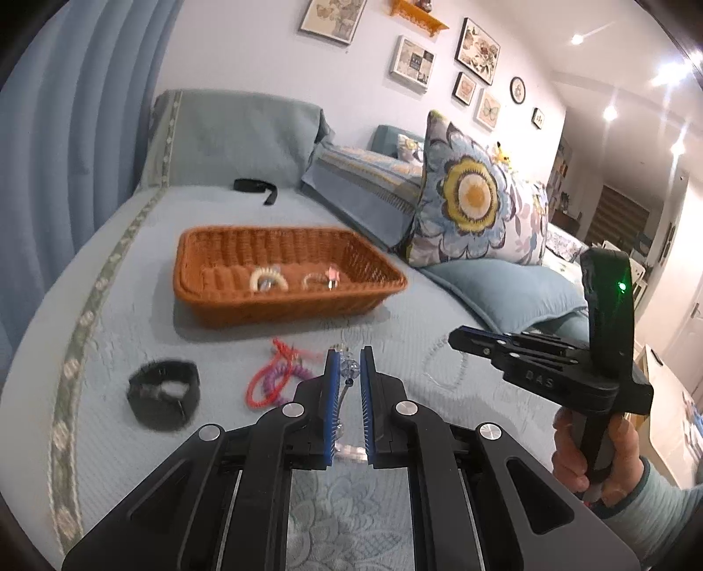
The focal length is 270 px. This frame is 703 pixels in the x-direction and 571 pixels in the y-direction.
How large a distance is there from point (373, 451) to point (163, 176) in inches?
48.00

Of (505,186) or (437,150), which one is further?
(505,186)

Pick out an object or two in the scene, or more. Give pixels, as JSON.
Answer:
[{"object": "black furry band", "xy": [162, 393]}, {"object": "pale sleeve", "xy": [659, 500]}]

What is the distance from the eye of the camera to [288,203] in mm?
881

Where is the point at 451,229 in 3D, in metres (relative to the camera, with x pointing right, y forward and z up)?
(0.226, 0.577, 0.139)

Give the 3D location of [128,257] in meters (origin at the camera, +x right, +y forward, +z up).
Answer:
(-0.389, 0.349, 0.058)

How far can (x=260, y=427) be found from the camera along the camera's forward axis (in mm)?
68

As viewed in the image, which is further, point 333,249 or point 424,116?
point 424,116

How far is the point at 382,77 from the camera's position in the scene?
3.997ft

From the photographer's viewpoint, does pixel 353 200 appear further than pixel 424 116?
No

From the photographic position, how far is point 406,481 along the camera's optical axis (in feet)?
0.597

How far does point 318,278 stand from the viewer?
0.384 m

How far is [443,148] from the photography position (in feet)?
1.716

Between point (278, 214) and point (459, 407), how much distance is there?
656 millimetres

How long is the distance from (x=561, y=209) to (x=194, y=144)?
5.245 metres

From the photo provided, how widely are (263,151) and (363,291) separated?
103.3 cm

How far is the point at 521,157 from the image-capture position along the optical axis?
2.118 meters

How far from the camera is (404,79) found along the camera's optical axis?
126.6cm
